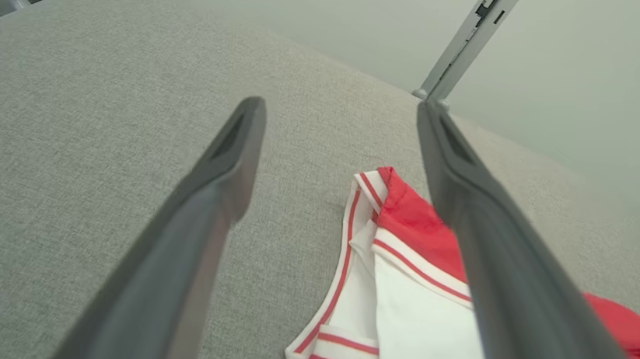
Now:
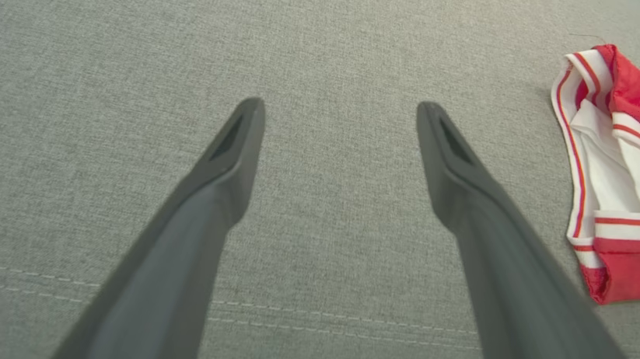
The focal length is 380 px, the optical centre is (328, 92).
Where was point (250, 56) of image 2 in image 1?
hidden
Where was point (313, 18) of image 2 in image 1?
[286, 186]
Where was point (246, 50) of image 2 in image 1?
hidden
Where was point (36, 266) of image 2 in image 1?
out of view
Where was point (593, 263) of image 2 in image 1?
out of view
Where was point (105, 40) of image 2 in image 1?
[96, 197]
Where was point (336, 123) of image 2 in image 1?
[293, 299]
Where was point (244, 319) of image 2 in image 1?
out of view
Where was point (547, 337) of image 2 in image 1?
on the gripper
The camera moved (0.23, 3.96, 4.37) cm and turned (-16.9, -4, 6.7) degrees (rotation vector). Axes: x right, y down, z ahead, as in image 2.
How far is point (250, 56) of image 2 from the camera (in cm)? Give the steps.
Match in image 1: hidden, so can't triangulate
Depth: about 24.0 cm
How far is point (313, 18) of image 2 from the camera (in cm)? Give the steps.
Match in image 1: (286, 186)
Lens distortion: small
Corrected for the turn = (286, 186) rotated by (16.9, 4, -6.7) degrees = (318, 75)
Parallax in y = 75 - 18 = 57 px
Pixels from centre = 75 - 92 = -17 px
Depth = (focal length * move down - pixels from centre * move ahead) / parallax = (380 * 3.96 - (-17) * 4.37) / 57 = (1504.8 - (-74.29)) / 57 = 1579.09 / 57 = 27.7 cm
